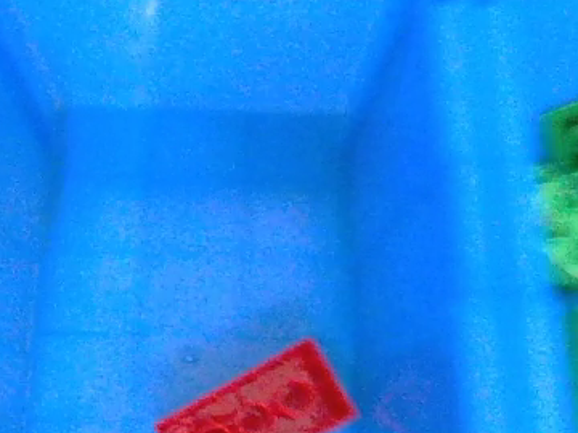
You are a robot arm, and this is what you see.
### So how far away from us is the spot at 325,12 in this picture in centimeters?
23.1

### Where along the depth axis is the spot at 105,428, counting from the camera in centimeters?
22.9

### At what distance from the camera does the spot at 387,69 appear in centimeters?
22.4

